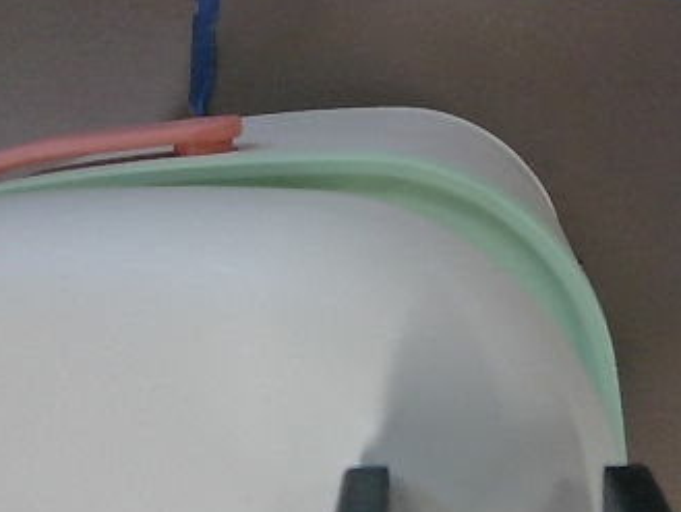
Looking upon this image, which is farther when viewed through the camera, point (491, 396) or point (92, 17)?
point (92, 17)

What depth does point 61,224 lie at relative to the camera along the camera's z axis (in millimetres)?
202

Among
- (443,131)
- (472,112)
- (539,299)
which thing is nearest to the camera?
(539,299)

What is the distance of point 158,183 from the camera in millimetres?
221

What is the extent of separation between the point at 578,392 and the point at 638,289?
0.663 ft

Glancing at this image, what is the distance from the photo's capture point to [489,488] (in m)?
0.178

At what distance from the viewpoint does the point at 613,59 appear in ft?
1.147

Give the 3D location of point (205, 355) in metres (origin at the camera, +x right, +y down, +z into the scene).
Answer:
(-0.025, 0.019, 0.187)

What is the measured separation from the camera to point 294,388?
183 mm

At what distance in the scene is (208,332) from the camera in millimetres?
186

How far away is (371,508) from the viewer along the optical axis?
14.6cm

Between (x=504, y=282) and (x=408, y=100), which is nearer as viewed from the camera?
(x=504, y=282)

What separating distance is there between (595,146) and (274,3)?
13.4cm

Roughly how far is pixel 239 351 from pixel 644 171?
226 millimetres

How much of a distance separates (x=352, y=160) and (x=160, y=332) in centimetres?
5.7

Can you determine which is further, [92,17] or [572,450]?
[92,17]

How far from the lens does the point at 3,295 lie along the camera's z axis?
19.8cm

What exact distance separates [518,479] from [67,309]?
92 mm

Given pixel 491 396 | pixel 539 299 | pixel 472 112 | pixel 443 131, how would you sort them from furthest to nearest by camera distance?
pixel 472 112
pixel 443 131
pixel 539 299
pixel 491 396

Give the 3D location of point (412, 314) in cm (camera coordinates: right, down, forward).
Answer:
(1.3, 1.1, 17.9)

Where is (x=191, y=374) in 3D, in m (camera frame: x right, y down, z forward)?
(-0.028, 0.022, 0.188)

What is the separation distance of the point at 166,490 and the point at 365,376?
0.156 feet

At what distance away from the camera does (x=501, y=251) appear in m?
0.206
